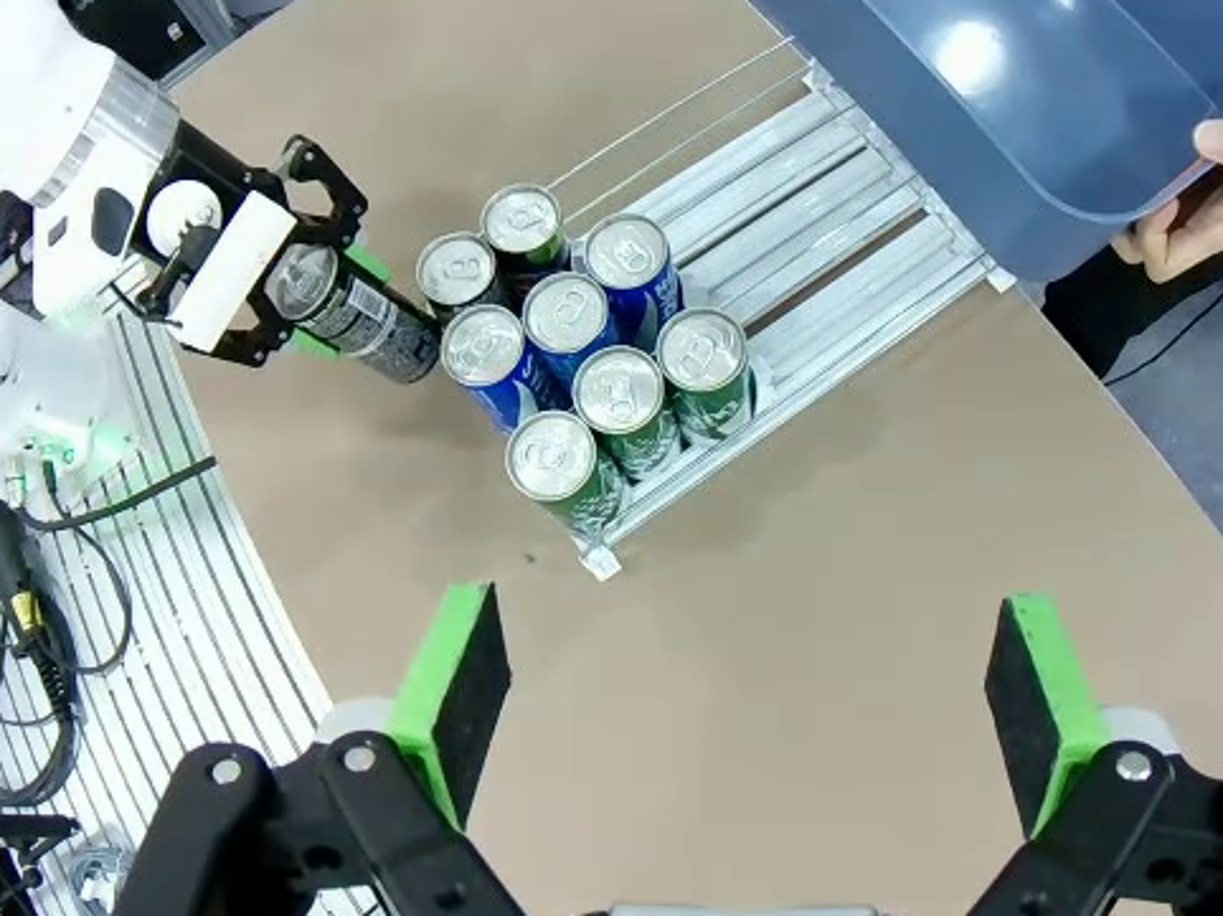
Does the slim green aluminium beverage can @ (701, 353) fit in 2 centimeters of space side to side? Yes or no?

No

